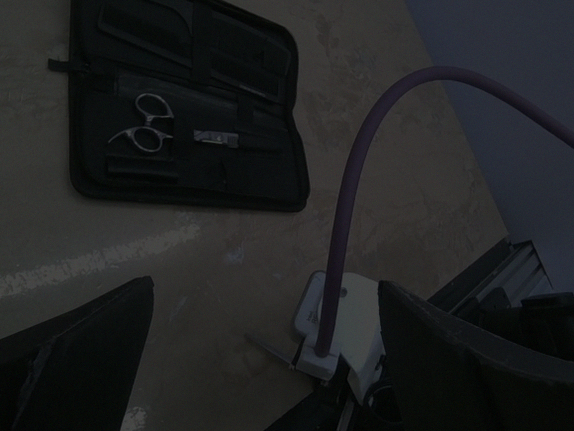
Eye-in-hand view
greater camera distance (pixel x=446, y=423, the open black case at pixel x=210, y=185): The open black case at pixel x=210, y=185
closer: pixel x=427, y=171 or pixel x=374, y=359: Pixel x=374, y=359
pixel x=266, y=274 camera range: 35.4 cm
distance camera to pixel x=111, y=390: 10.9 cm
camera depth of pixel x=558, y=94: 63.9 cm
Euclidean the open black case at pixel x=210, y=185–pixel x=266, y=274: 9.5 cm
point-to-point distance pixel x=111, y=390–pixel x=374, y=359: 14.8 cm
